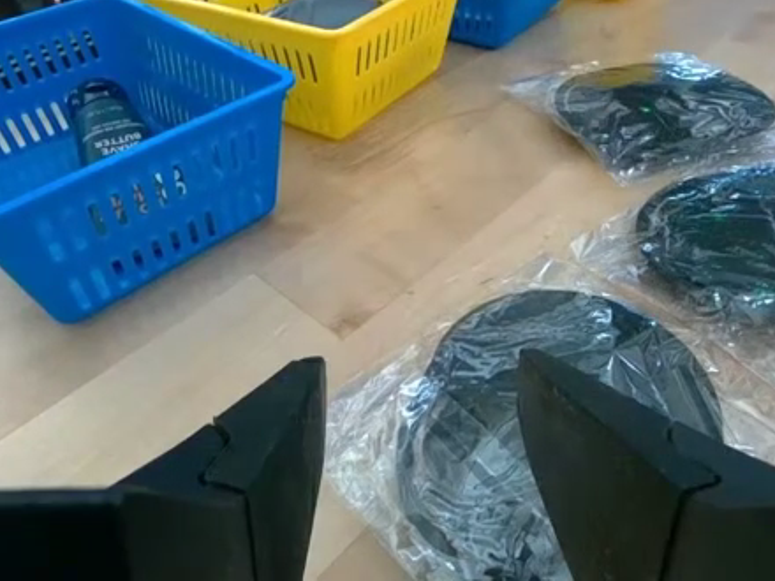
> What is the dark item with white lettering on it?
It is a container labelled shave butter.
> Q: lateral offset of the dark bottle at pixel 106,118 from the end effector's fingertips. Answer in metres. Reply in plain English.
0.123m to the left to line up with the dark bottle at pixel 106,118.
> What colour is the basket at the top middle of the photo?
The basket is yellow.
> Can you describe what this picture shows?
A gripper's two black fingers reach over a wooden surface with dark round items wrapped in clear plastic and a few blue and yellow plastic baskets.
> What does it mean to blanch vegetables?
Boil briefly, then cool in ice water
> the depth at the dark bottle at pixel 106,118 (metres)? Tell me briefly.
Roughly 0.248m.
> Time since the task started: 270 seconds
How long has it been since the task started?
It has been 270 seconds.
